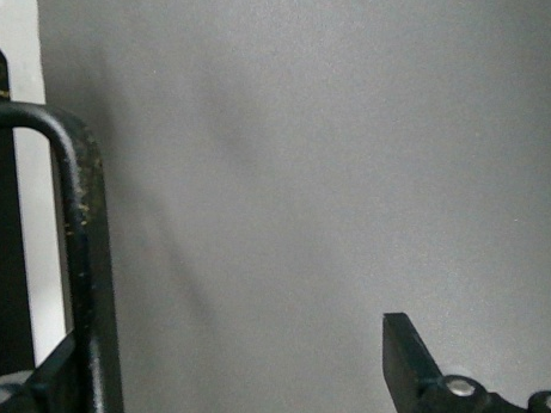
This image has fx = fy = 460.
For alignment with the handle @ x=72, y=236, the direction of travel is left.
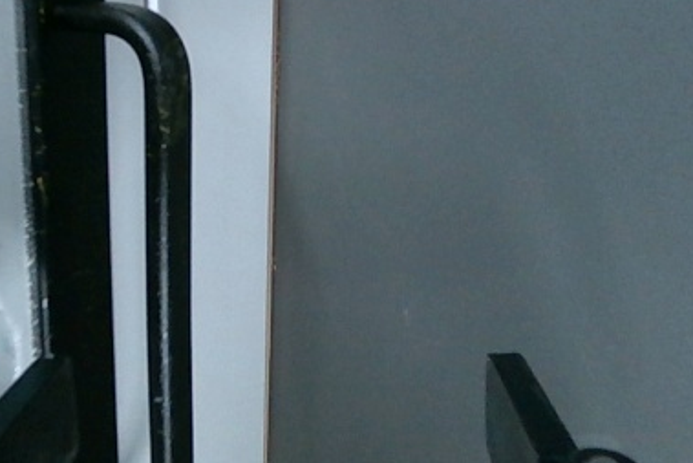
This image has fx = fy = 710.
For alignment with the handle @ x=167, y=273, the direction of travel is left.
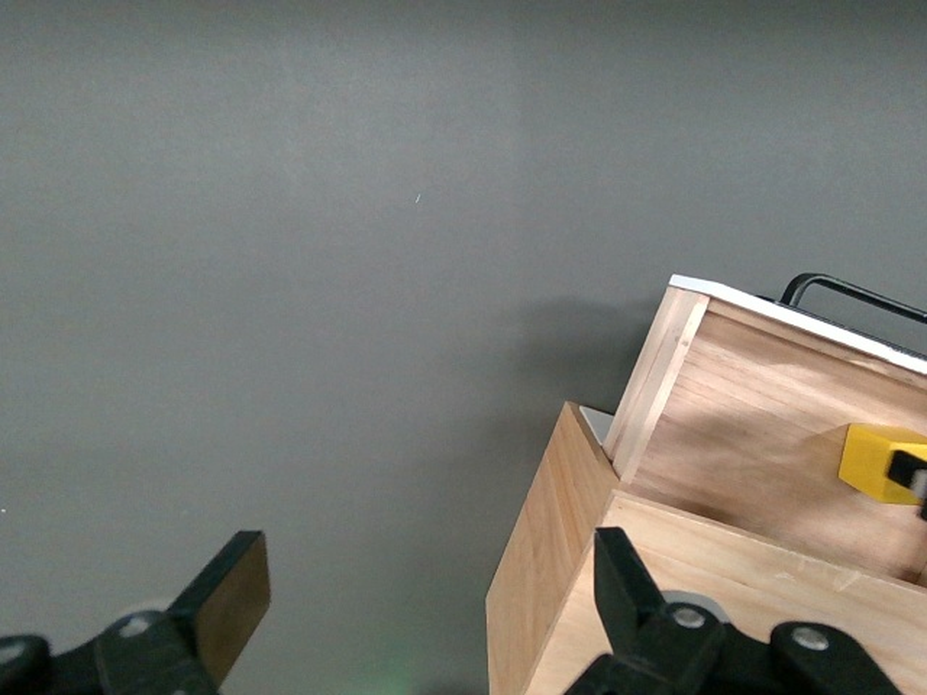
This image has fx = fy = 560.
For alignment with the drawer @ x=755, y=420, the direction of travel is right.
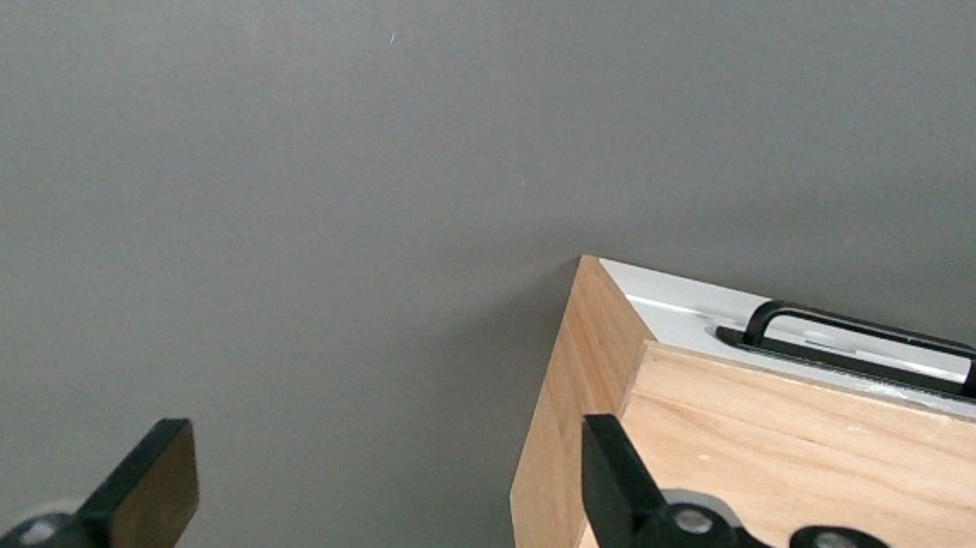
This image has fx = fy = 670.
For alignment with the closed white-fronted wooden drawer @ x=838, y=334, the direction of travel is right.
